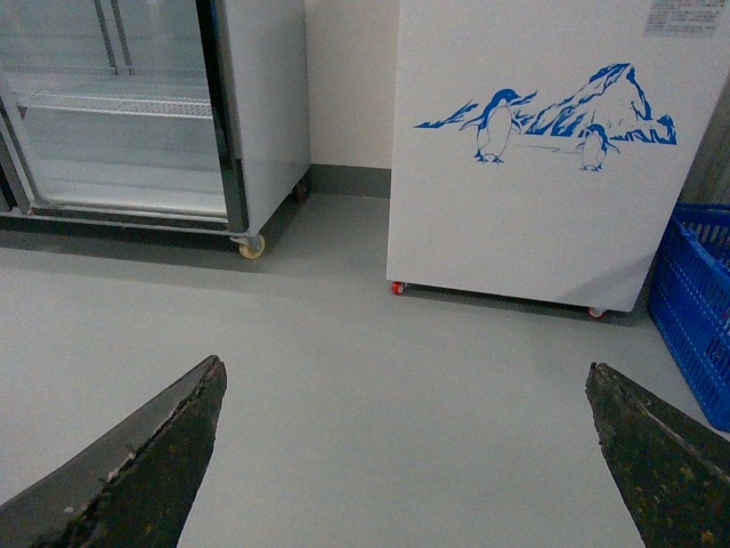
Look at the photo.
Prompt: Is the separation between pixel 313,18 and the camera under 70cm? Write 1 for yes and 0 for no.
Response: 0

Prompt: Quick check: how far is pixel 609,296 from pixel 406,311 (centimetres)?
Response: 40.1cm.

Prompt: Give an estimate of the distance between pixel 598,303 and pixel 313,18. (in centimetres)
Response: 94.6cm.

